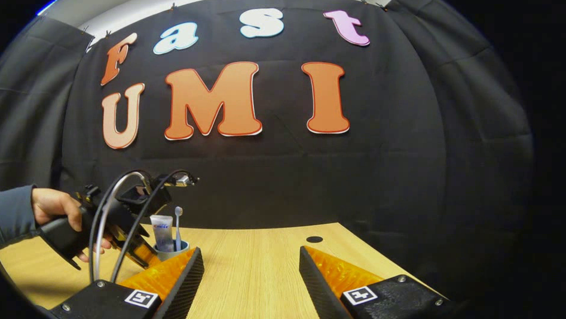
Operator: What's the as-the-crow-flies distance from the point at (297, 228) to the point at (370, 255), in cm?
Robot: The distance is about 31.8 cm.
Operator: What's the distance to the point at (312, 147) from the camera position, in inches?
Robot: 25.8 in, roughly.
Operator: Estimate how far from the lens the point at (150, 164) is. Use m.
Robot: I'd estimate 0.617 m.
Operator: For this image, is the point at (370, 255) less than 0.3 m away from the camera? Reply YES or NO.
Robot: NO
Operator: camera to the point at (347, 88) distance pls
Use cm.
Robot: Close to 65.6 cm.
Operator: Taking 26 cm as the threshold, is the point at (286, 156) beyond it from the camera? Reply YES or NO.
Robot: YES
